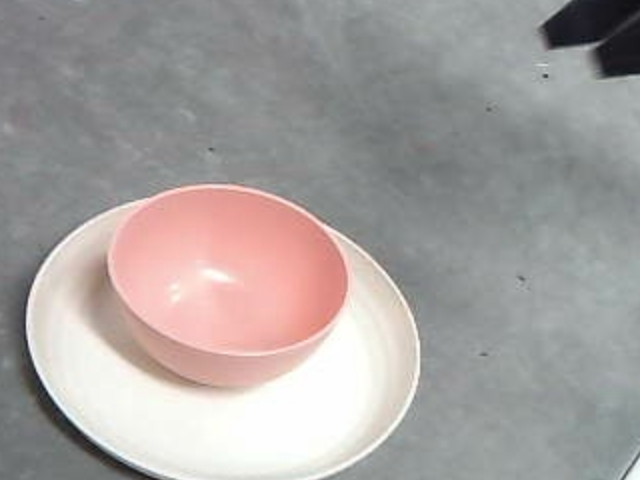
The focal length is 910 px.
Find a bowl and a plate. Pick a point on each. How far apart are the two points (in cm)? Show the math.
Bowl: pixel (229, 277), depth ≈ 51.3 cm
Plate: pixel (281, 433), depth ≈ 46.2 cm
Offset across the image ≈ 9.3 cm
Depth offset = 51.3 - 46.2 = 5.1 cm
Total distance = sqrt(offset across the image^2 + depth offset^2) = sqrt(9.3^2 + 5.1^2) = 10.6 cm
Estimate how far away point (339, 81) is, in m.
0.682
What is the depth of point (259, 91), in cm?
64.5
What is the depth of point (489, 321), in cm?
56.9
